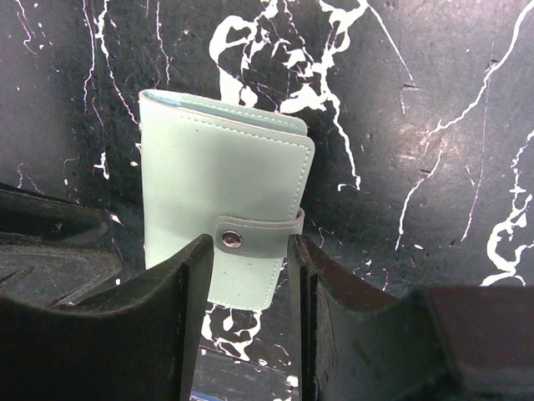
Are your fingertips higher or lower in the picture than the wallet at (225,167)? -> Lower.
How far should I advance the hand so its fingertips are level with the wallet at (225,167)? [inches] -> Approx. 0.7in.
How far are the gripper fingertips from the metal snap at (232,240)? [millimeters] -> approx 9mm
